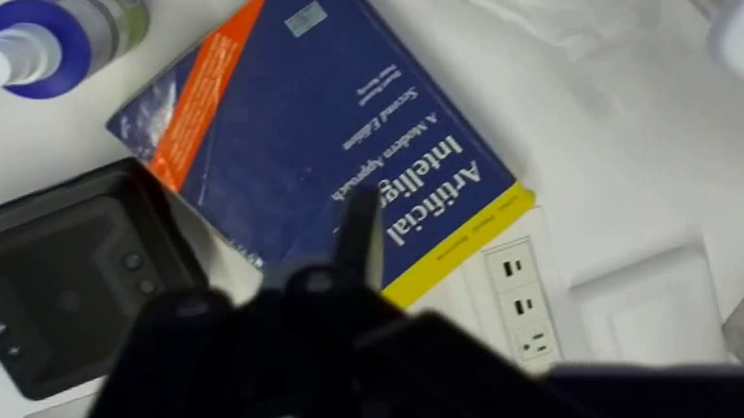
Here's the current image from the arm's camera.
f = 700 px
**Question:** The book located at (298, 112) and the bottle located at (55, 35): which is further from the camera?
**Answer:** book

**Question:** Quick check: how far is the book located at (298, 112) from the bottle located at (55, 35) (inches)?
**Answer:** 6.5

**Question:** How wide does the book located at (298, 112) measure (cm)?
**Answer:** 24.2

